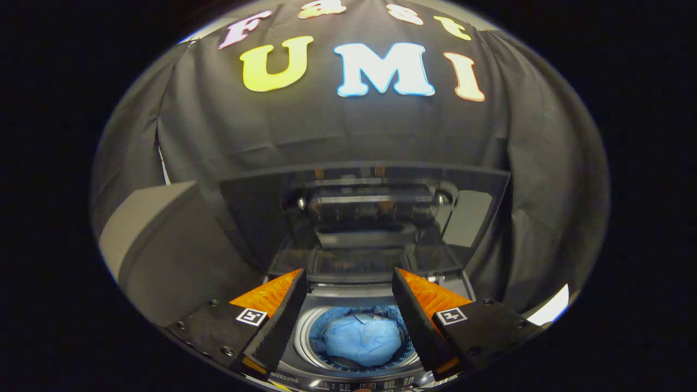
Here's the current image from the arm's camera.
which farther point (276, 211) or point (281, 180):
point (276, 211)
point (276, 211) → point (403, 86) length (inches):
24.9
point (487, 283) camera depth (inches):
26.1
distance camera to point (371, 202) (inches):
7.1
